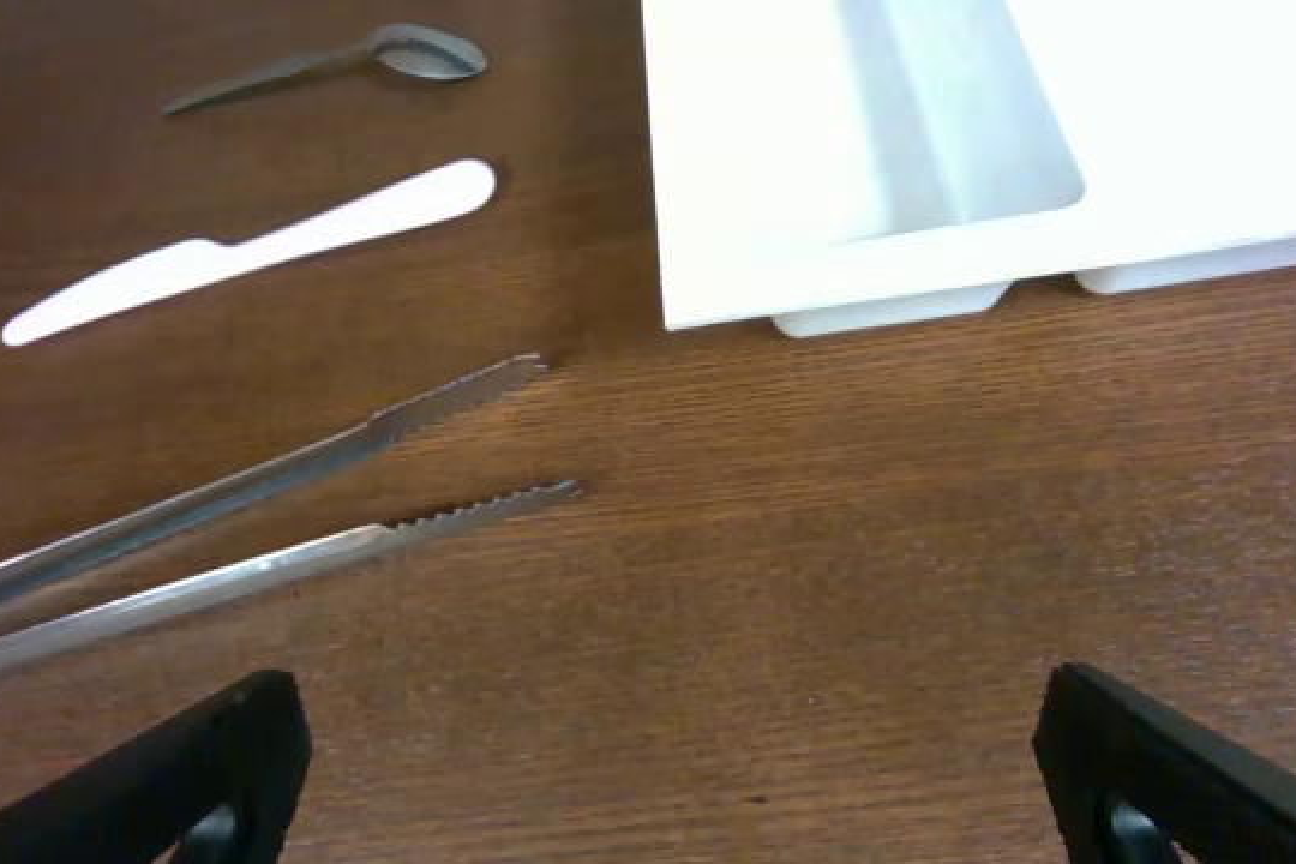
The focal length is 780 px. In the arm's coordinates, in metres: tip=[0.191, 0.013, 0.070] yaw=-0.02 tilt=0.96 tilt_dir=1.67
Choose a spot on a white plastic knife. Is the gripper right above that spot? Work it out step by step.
White plastic knife: at (438, 195)
Spot straight below the gripper: (735, 769)
Offset right in the picture: about -0.093 m
Offset up in the picture: about 0.174 m
Picture right, in the arm's axes = (cos(yaw), sin(yaw)) = (cos(-0.02), sin(-0.02)) = (1.000, -0.020)
Picture up, in the arm's axes = (-sin(yaw), cos(yaw)) = (0.020, 1.000)
Move = offset right * picture right + offset up * picture up = -0.093 * (1.000, -0.020) + 0.174 * (0.020, 1.000) = (-0.090, 0.176) m
Goal = tip + move = (0.191, 0.013) + (-0.090, 0.176) = (0.101, 0.189) m
Length of the move = sqrt((-0.090)^2 + 0.176^2) = 0.198 m
Lined up (within 0.02 m)? 0.198 >= 0.02, so no
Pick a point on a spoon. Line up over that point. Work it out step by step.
Spoon: at (430, 56)
Spot straight below the gripper: (735, 769)
Offset right in the picture: about -0.106 m
Offset up in the picture: about 0.244 m
Picture right, in the arm's axes = (cos(yaw), sin(yaw)) = (cos(-0.02), sin(-0.02)) = (1.000, -0.020)
Picture up, in the arm's axes = (-sin(yaw), cos(yaw)) = (0.020, 1.000)
Move = offset right * picture right + offset up * picture up = -0.106 * (1.000, -0.020) + 0.244 * (0.020, 1.000) = (-0.101, 0.246) m
Goal = tip + move = (0.191, 0.013) + (-0.101, 0.246) = (0.090, 0.259) m
Length of the move = sqrt((-0.101)^2 + 0.246^2) = 0.266 m
Lined up before the move (within 0.02 m)? 0.266 >= 0.02, so no
